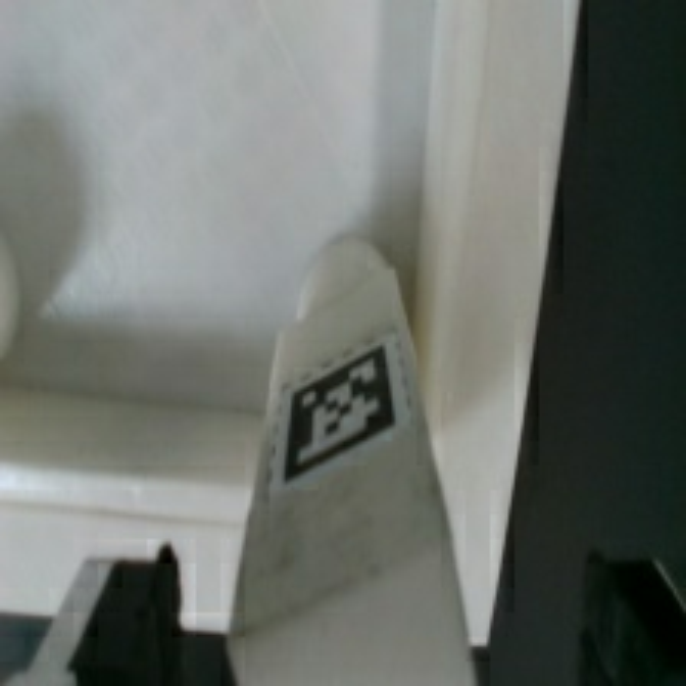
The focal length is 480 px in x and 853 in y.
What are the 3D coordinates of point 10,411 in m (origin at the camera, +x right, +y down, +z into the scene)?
(-0.100, 0.012, 0.144)

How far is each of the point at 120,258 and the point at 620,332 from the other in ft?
0.517

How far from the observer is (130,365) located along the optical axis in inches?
6.01

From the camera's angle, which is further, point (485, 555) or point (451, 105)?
point (485, 555)

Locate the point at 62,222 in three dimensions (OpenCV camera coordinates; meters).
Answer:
(-0.084, -0.019, 0.142)

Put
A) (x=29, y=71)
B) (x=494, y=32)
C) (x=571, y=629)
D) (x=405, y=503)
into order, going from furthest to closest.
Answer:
(x=571, y=629) → (x=29, y=71) → (x=494, y=32) → (x=405, y=503)

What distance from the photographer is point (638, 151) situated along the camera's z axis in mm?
146

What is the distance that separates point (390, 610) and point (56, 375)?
0.132 meters

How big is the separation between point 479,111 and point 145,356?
0.352 ft

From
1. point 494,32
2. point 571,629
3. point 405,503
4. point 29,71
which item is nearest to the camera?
point 405,503

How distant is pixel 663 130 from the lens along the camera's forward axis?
5.69 inches

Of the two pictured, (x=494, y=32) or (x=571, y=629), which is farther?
(x=571, y=629)

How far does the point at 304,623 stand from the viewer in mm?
63

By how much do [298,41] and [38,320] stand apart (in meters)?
0.093

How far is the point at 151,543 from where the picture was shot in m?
0.138

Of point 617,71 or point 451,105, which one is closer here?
point 451,105

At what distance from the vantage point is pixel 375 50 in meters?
0.135

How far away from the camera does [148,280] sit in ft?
0.483

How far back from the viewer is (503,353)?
0.419 ft

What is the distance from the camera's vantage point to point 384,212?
0.476 ft

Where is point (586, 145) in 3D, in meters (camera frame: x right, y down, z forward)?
(0.071, -0.032, 0.145)
